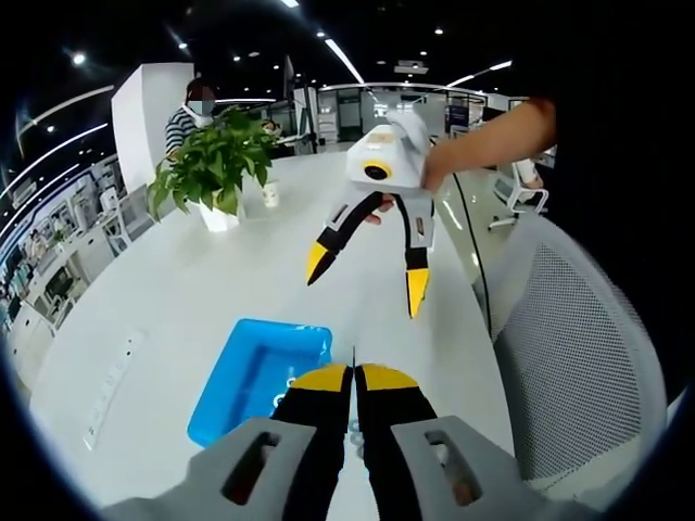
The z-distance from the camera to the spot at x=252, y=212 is 70.1 centimetres.
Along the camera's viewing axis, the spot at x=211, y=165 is 41.6 centimetres out.
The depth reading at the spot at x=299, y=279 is 40.0 centimetres.
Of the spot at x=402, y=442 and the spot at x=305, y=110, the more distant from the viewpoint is the spot at x=305, y=110.
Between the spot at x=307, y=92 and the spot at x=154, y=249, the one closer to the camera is the spot at x=154, y=249.
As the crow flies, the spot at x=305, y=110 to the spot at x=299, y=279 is 169.7 centimetres.
